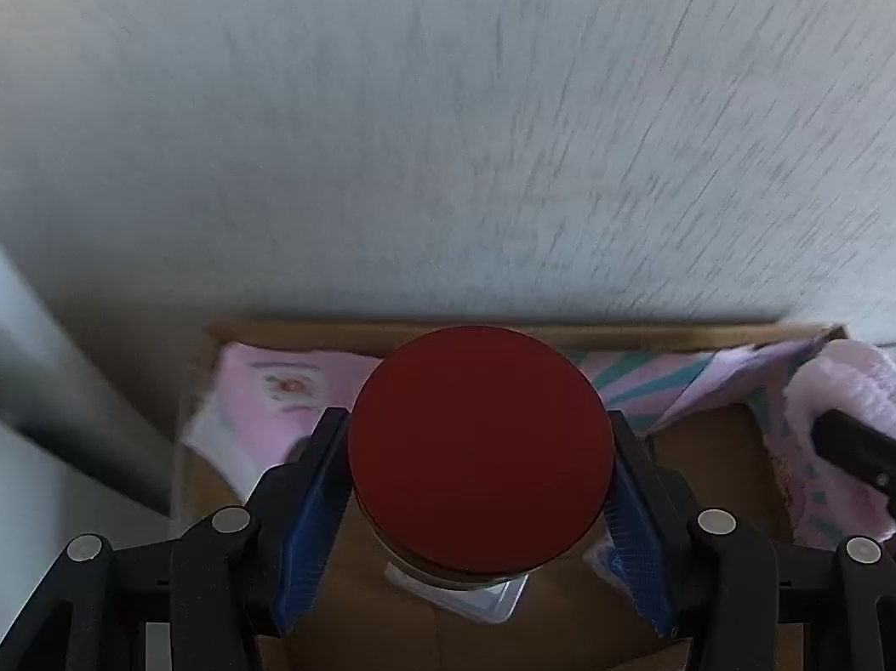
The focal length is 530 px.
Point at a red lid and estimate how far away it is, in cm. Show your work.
Position in the image: (480, 445)
Edges: (351, 422), (608, 483)
Apparent size = sqrt((608 - 351)**2 + (483 - 422)**2) = 264 px
True size ~ 5.2 cm
Distance = focal length * true size / apparent size = 530 * 5.2 / 264 = 10.4 cm
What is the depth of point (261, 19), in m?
0.10
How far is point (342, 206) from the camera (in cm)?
15.5
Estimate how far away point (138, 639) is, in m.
0.06
